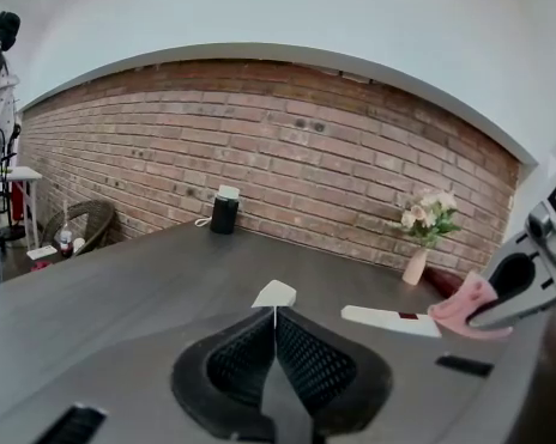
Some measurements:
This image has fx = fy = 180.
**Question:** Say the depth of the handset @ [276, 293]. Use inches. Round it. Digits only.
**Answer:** 11

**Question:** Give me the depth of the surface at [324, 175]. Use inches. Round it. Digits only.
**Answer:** 25

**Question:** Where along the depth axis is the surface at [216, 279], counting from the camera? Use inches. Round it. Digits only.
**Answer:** 13

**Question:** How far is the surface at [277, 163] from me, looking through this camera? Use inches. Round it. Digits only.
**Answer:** 26

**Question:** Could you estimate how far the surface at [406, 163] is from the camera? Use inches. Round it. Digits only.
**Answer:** 23

